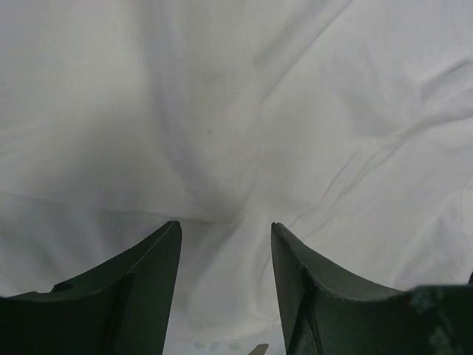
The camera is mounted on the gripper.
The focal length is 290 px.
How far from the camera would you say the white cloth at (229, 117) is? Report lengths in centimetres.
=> 14.9 centimeters
